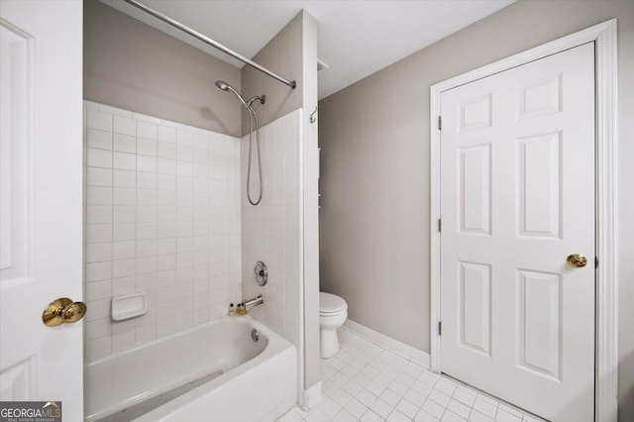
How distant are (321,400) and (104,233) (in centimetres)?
163

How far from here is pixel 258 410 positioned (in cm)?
117

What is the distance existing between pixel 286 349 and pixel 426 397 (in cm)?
92

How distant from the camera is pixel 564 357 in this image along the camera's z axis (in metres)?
1.18

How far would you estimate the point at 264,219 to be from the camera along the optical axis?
1.66 meters

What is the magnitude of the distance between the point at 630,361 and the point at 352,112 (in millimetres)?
2276

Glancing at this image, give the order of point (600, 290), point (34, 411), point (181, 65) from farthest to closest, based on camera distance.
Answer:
point (181, 65) > point (600, 290) > point (34, 411)

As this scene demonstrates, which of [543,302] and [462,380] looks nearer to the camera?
[543,302]

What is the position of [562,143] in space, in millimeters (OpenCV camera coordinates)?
(1282, -355, 1197)

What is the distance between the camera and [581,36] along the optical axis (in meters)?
1.14

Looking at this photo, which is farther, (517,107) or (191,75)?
(191,75)

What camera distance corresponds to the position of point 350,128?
2215 mm

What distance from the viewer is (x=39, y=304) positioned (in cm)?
59

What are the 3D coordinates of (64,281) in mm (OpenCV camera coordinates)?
(-697, 196, 633)

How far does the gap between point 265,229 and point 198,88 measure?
118 cm

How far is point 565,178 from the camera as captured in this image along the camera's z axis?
119 cm

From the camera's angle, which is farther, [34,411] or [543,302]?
[543,302]

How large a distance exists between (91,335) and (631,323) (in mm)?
2716

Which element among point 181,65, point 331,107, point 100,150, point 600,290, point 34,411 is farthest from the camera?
point 331,107

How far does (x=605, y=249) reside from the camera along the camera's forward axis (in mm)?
1089

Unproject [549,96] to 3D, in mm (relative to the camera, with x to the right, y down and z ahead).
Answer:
(1252, -617, 1234)

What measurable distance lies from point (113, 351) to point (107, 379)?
14 centimetres

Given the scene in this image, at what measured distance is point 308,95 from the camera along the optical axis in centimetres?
139
